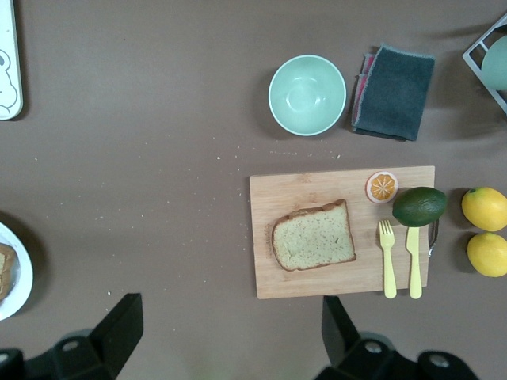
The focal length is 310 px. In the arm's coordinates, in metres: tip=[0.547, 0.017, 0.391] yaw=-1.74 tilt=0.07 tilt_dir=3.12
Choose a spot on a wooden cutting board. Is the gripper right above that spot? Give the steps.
Wooden cutting board: pixel (277, 194)
Spot straight below the gripper: (244, 183)
Offset right in the picture ≈ 0.057 m
Offset up in the picture ≈ -0.018 m
Picture right, in the arm's axes = (cos(yaw), sin(yaw)) = (cos(-1.74), sin(-1.74)) = (-0.168, -0.986)
Picture up, in the arm's axes = (-sin(yaw), cos(yaw)) = (0.986, -0.168)
Move = offset right × picture right + offset up × picture up = 0.057 × (-0.168, -0.986) + (-0.018) × (0.986, -0.168) = (-0.027, -0.053) m
Target = tip + move = (0.547, 0.017) + (-0.027, -0.053) = (0.520, -0.036) m
Distance to move = √((-0.027)² + (-0.053)²) = 0.059 m
Lined up (within 0.02 m)? 0.059 ≥ 0.02, so no
